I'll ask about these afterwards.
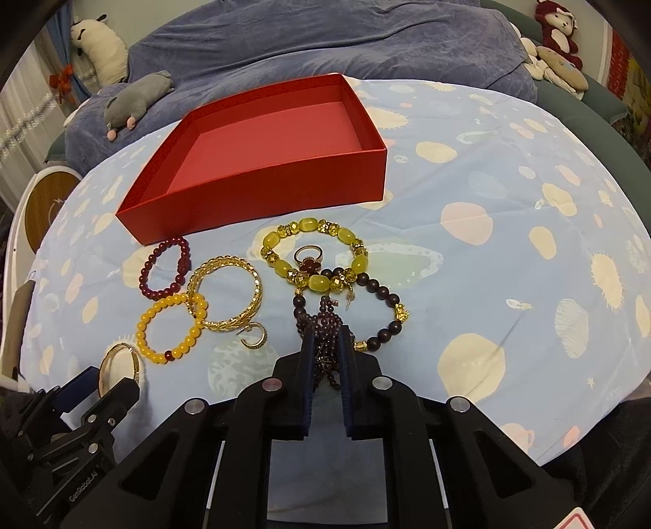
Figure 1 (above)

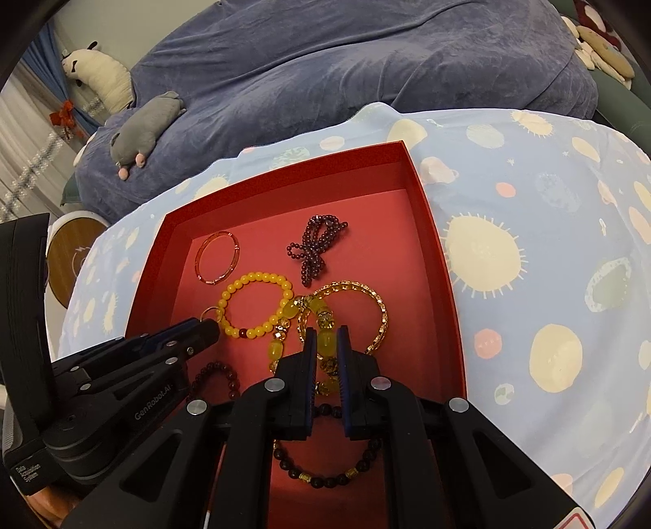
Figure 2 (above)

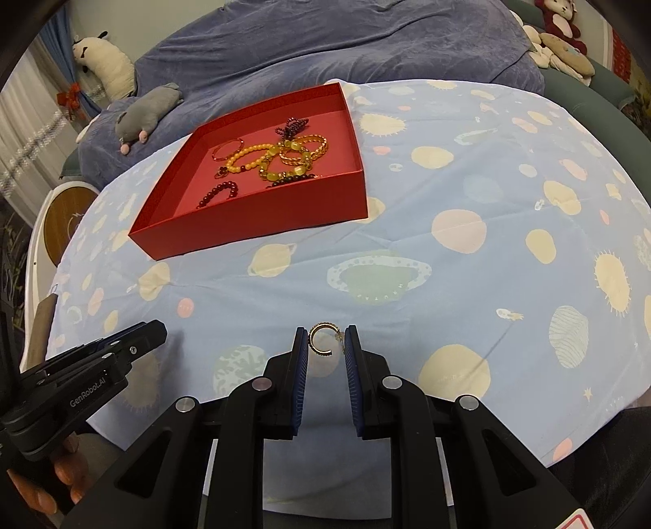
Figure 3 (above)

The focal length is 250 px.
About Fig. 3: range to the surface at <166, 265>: 236 millimeters.
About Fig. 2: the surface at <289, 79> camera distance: 585 millimeters.
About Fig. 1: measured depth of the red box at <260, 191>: 176 millimeters.
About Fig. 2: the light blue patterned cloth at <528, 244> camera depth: 143 millimeters.
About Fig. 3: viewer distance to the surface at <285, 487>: 113 millimeters.
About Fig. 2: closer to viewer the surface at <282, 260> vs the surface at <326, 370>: The surface at <326, 370>.
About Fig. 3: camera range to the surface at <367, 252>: 188 millimeters.
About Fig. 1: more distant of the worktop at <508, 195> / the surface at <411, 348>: The worktop at <508, 195>.
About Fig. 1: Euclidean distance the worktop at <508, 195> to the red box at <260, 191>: 225 millimeters.
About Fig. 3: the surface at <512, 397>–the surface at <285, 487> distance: 151 millimeters.
